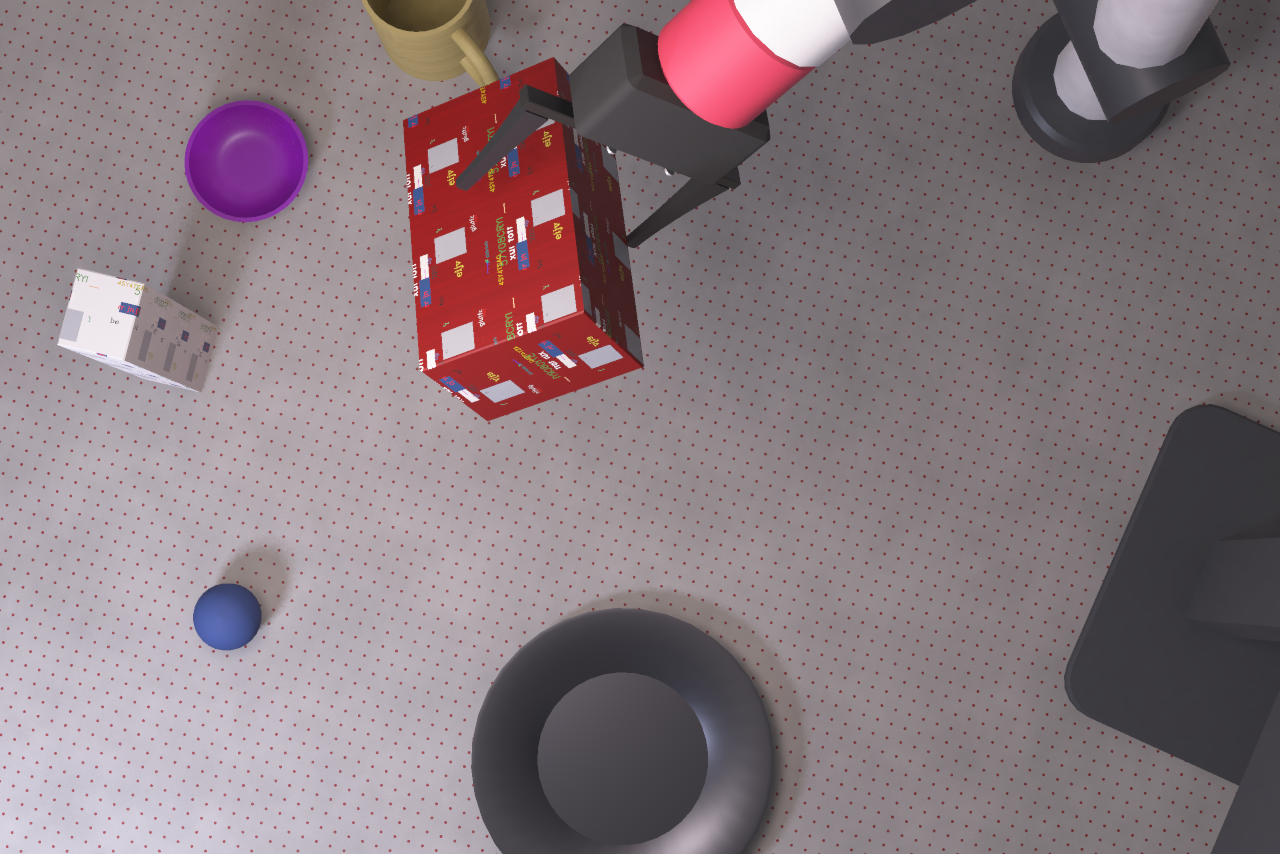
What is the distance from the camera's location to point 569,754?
1176mm

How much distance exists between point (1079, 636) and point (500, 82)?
1.775 feet

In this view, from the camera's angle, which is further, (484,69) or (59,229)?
(59,229)

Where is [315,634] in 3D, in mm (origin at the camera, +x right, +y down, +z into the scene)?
(-211, 135, 1187)

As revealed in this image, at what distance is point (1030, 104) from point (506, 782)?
21.70 inches

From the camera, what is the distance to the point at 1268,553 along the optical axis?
3.515 feet

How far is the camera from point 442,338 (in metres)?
0.867

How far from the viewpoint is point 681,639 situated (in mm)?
1173

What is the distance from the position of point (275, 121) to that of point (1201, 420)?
2.085ft

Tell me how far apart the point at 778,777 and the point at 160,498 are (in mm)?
441

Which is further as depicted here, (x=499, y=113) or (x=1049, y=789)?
(x=1049, y=789)

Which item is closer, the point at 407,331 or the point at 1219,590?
the point at 1219,590

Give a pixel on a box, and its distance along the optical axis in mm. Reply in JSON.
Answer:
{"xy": [137, 330], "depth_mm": 1030}

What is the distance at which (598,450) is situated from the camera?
1196 mm

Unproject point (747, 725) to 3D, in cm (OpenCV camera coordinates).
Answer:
(6.9, 19.1, 116.9)

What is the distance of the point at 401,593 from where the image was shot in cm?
118.9

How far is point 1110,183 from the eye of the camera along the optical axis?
47.66 inches

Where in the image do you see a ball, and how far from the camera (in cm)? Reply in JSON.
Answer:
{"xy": [227, 616], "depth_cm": 114.5}

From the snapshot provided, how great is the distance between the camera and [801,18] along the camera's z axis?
749 millimetres
